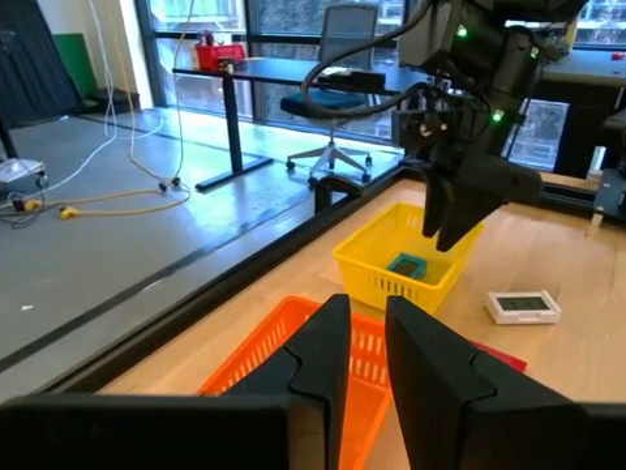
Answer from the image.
How far away from the viewer does the spot at pixel (37, 98) sit?
The spot at pixel (37, 98) sits about 383.7 cm away.
Looking at this photo, is the spot at pixel (262, 119) farther from the camera than the spot at pixel (592, 381)? Yes or no?
Yes
Along the viewing direction, how far away is the spot at pixel (129, 176)?
I'd say 314.8 cm.
Which is the more distant of the spot at pixel (521, 445) and the spot at pixel (591, 367)?
The spot at pixel (591, 367).
For this image, determine the depth of the spot at pixel (554, 371).
Somewhere near 35.0 cm.
